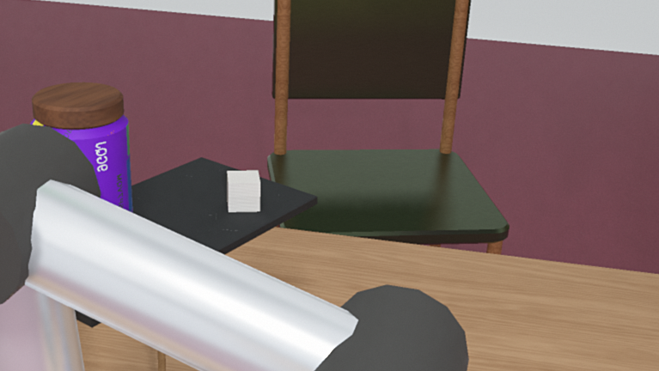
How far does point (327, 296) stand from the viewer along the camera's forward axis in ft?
3.56

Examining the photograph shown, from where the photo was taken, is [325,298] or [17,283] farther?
[325,298]

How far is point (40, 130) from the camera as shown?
0.43 meters

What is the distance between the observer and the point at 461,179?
5.983ft

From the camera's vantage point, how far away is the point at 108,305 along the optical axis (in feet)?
1.24

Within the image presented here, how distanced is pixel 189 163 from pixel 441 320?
406 millimetres

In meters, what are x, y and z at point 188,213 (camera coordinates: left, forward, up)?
(0.107, 0.650, -0.021)

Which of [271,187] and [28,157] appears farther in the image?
[271,187]

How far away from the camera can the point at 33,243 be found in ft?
1.25

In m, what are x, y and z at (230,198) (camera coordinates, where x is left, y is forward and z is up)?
(0.075, 0.651, -0.010)

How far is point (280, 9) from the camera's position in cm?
177.5

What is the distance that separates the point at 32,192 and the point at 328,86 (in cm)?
150.0

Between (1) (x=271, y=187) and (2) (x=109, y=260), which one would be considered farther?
(1) (x=271, y=187)

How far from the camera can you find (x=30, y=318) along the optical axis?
1.353 ft

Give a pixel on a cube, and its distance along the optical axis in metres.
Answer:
(243,191), 0.650 metres

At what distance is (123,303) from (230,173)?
0.973 ft

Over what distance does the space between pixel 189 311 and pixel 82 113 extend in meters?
0.23

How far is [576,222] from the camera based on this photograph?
2.73 metres
